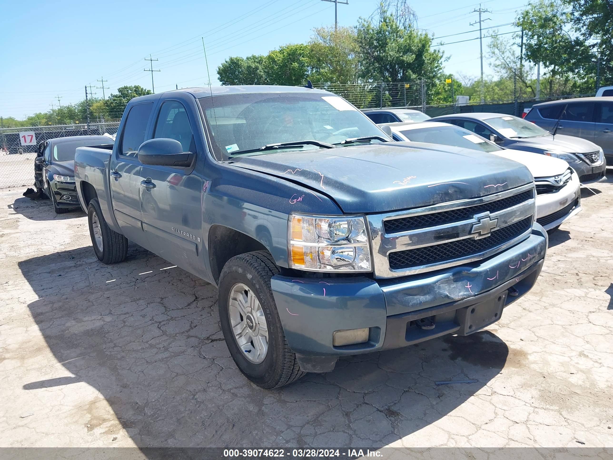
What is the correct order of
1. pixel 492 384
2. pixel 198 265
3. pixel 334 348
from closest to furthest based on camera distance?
pixel 334 348 → pixel 492 384 → pixel 198 265

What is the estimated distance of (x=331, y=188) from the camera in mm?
2744

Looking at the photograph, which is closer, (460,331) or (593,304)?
(460,331)

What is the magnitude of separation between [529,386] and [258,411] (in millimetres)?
1713

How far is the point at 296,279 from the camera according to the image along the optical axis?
2689mm

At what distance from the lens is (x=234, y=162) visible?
344cm

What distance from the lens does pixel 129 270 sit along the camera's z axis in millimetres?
6176

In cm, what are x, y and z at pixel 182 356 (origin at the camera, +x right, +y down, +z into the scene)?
(-96, 98, 382)

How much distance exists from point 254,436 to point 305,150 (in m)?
1.98

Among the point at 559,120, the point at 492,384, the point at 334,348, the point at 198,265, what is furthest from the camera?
the point at 559,120

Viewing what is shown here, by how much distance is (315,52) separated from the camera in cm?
4928

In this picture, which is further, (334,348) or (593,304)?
(593,304)

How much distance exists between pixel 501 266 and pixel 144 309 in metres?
3.38

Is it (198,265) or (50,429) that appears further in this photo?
(198,265)

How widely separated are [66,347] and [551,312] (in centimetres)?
410

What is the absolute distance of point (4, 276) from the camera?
630 cm

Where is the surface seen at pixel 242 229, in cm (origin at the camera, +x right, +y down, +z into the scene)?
(-40, 0, 309)

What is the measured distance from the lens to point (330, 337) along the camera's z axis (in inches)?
103

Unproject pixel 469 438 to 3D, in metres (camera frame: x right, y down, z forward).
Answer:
(0.88, 1.13, 2.67)

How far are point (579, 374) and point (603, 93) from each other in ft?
43.8

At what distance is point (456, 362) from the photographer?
3.47m

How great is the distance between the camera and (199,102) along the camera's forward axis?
12.8 ft

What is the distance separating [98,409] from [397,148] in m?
2.73
